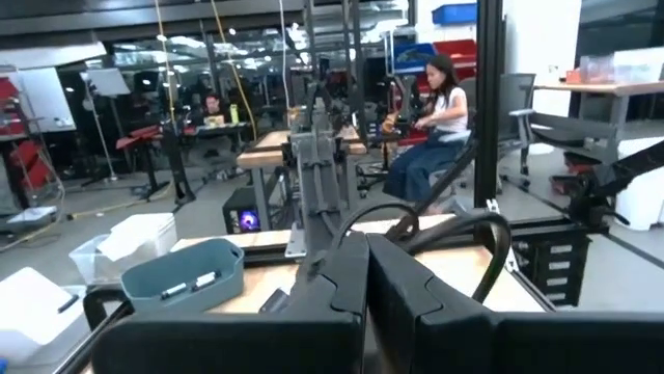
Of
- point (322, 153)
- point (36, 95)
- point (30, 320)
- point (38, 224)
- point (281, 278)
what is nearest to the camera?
point (322, 153)

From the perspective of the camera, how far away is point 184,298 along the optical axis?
1.935ft

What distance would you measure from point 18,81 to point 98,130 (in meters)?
0.913

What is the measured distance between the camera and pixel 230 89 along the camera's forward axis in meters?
4.579

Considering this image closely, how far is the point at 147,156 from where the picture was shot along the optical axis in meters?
3.964

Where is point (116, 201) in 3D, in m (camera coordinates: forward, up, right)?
(3.842, -0.125, -2.520)

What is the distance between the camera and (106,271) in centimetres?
227.6

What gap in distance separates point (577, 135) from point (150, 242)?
366.4cm

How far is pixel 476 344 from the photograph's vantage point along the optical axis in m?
0.038

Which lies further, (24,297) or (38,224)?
(38,224)

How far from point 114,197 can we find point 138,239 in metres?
1.962

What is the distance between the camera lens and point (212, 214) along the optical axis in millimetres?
3281

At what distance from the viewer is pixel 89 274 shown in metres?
2.265

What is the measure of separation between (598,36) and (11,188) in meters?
6.417

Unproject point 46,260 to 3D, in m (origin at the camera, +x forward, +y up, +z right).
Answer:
(2.709, -0.571, -2.357)

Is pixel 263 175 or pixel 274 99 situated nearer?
pixel 263 175

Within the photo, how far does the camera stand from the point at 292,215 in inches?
113.11

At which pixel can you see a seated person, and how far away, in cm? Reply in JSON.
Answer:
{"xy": [436, 131], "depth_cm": 264.0}
